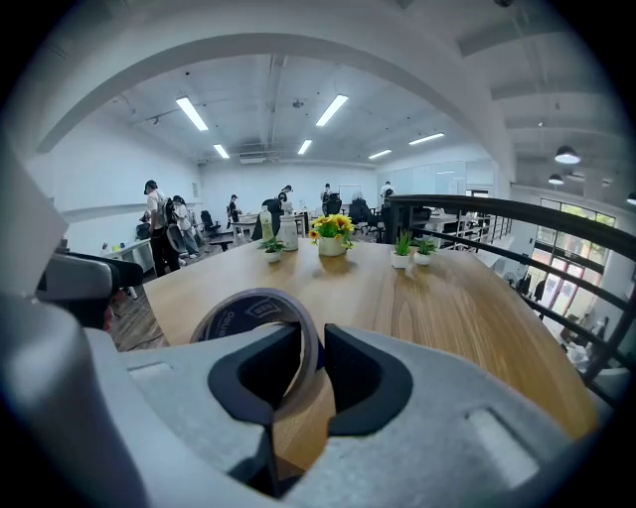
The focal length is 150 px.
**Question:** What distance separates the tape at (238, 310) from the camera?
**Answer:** 11.8 centimetres.

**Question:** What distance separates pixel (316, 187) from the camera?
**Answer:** 564.5 centimetres.

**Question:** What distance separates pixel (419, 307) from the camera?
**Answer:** 27.8 centimetres.

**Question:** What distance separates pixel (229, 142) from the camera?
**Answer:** 391.9 centimetres.

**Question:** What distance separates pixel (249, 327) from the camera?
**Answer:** 12.1 centimetres.

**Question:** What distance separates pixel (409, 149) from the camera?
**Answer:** 412.8 centimetres.

